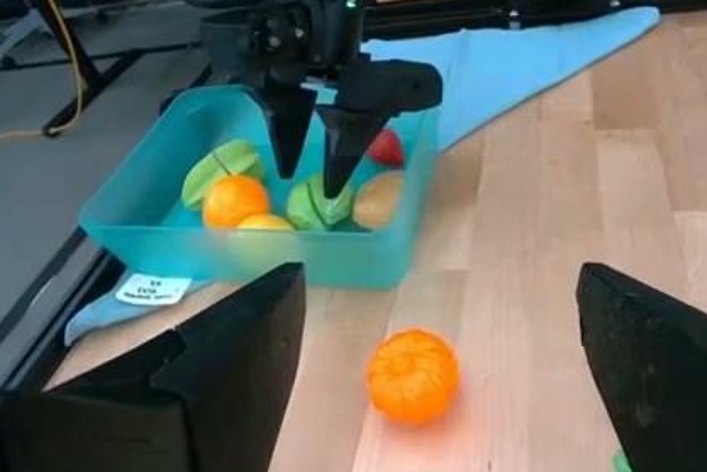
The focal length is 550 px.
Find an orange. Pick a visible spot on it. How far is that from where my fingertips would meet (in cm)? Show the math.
Where the fingertips would meet: at (445, 291), depth ≈ 11.0 cm
Orange: at (414, 377), depth ≈ 28.8 cm
Forward = object depth - fingertip depth = 28.8 - 11.0 = 17.8 cm
Right of the fingertips ≈ 0.0 cm
Down from the fingertips ≈ 7.6 cm
Distance = √(forward² + right² + down²) = √(17.8² + 0.0² + 7.6²) = 19.4 cm
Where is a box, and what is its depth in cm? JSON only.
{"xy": [180, 248], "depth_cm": 39.6}
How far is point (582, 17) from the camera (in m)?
0.59
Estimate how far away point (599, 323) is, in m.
0.10
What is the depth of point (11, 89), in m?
3.11
